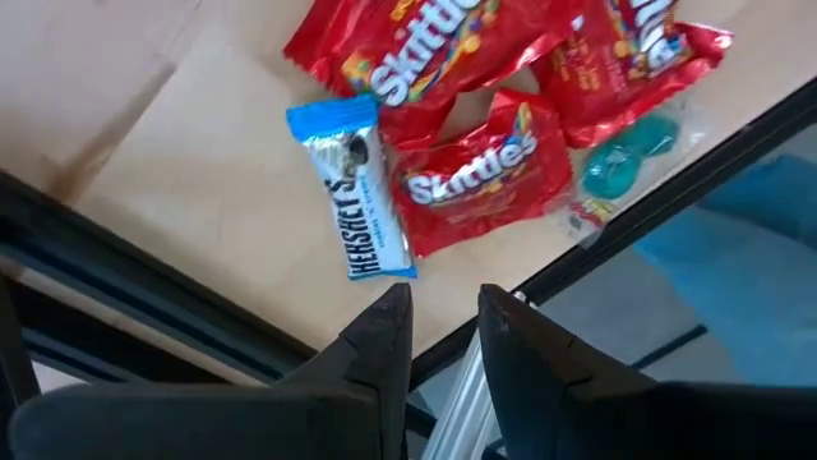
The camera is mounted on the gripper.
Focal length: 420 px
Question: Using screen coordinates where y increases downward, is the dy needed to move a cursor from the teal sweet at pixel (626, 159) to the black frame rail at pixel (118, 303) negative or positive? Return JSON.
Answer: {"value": "positive"}

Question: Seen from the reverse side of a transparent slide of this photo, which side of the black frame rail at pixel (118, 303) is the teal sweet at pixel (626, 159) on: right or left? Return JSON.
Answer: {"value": "left"}

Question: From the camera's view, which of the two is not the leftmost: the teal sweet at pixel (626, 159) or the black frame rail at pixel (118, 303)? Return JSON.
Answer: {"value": "the teal sweet"}

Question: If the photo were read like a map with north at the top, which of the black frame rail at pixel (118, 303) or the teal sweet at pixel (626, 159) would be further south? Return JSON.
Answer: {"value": "the black frame rail"}

